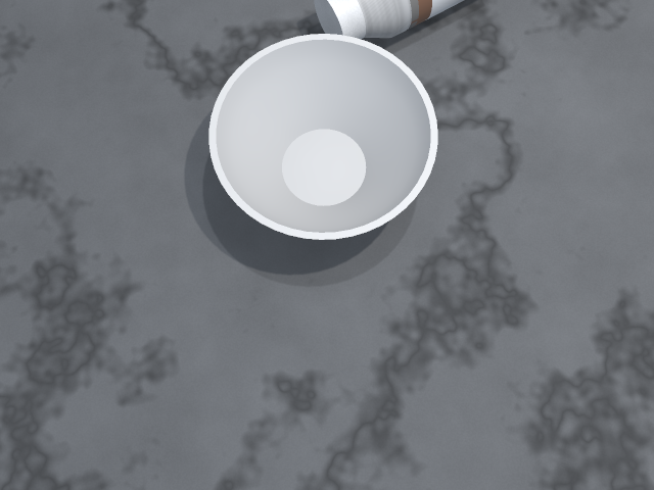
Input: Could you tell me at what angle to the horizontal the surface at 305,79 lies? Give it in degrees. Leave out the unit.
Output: 54
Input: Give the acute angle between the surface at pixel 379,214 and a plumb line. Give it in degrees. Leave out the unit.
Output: 32
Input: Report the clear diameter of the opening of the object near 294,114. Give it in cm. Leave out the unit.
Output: 9.7
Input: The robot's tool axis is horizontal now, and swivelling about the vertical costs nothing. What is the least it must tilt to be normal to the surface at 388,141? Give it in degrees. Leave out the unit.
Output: 38
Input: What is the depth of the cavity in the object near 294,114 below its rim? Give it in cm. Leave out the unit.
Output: 3.8
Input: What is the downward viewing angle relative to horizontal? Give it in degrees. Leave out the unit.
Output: 72
